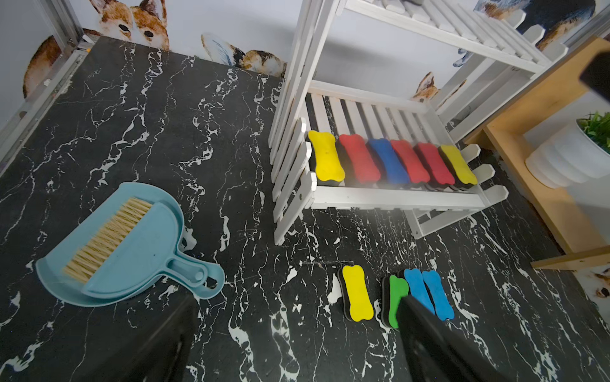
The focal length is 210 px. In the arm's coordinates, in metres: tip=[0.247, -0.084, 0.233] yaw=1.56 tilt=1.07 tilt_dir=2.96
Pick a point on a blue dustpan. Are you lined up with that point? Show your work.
Blue dustpan: at (132, 245)
Where the gripper would land if lowered straight down: (246, 326)
Gap right in the image ~ -0.154 m
Gap up in the image ~ 0.079 m
Image right, in the arm's axes = (cos(yaw), sin(yaw)) = (cos(1.56), sin(1.56)) = (0.011, 1.000)
Image up, in the arm's axes = (-sin(yaw), cos(yaw)) = (-1.000, 0.011)
Move = gap right * image right + gap up * image up = -0.154 * (0.011, 1.000) + 0.079 * (-1.000, 0.011) = (-0.081, -0.153) m
Goal = tip + move = (0.247, -0.084) + (-0.081, -0.153) = (0.166, -0.237) m
Distance to move = sqrt((-0.081)**2 + (-0.153)**2) = 0.173 m
Lined up (within 0.02 m)? 0.173 >= 0.02, so no
